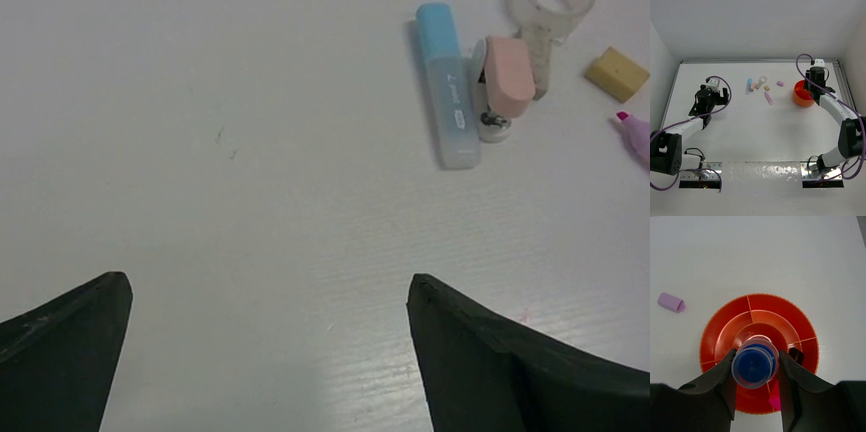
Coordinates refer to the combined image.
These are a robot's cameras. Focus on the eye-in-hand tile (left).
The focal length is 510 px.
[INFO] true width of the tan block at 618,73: 3.4 centimetres
